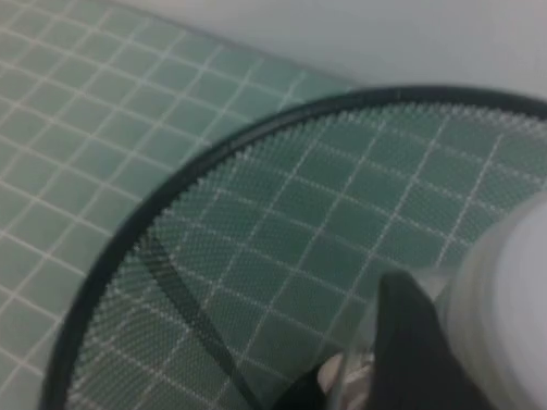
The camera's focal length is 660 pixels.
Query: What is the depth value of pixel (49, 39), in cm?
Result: That's 72.5 cm.
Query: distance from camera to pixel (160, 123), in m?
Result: Roughly 0.630 m from the viewpoint.
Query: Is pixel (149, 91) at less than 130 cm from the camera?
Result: Yes
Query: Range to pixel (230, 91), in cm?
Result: The camera is 64.1 cm from pixel (230, 91).
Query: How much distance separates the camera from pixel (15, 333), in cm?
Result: 52.2 cm or so.
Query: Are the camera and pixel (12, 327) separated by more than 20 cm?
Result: Yes
